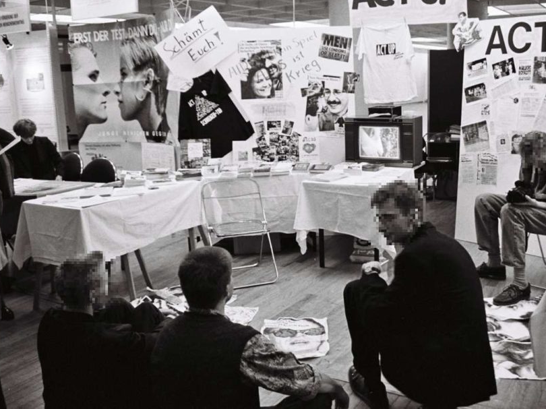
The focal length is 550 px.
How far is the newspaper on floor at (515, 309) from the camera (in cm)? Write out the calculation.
Edges: (484, 302), (539, 302)
Real size ≈ 36.6 cm
Size in pixels = 539 - 484 = 55 px
Distance from the camera = focal length · real size / size in pixels = 550 · 36.6 / 55 = 366.0 cm
